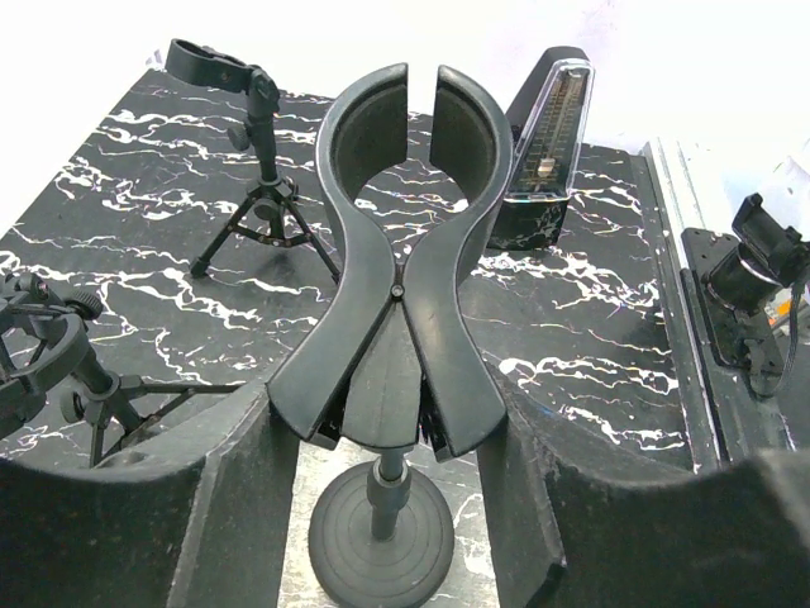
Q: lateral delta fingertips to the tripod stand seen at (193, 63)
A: left: 13.3 cm
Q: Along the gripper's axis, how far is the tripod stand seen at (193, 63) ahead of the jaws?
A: 25.1 cm
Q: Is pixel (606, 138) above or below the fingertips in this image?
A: above
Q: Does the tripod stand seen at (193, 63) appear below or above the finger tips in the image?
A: above
